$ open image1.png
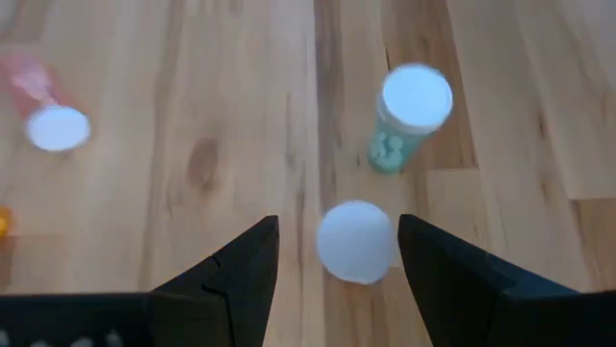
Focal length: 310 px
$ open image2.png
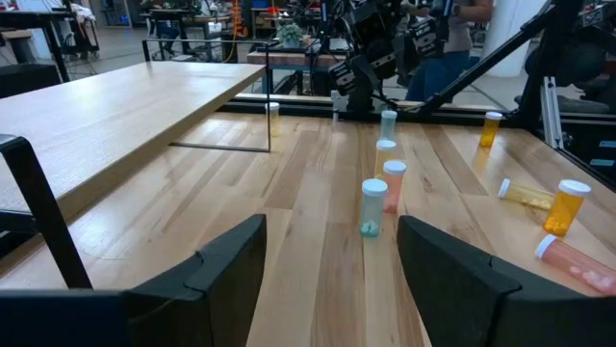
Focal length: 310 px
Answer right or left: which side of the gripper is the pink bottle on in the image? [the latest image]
Right.

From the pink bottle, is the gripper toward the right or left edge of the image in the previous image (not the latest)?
Right.

